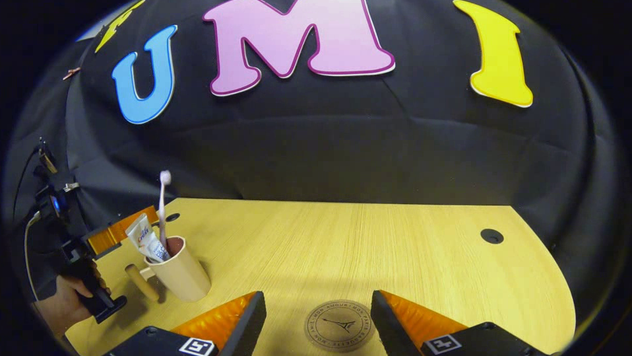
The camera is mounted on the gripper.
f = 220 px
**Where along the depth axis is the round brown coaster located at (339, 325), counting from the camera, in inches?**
It's about 7.9 in away.

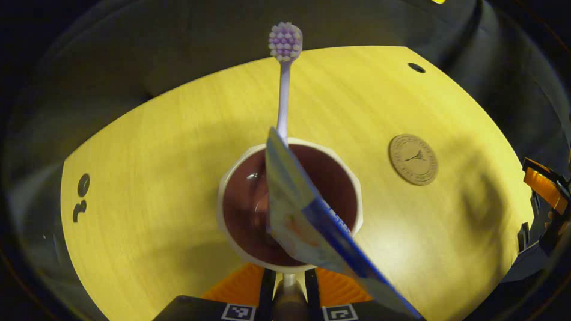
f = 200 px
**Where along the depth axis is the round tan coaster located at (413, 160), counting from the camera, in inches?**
It's about 10.0 in away.

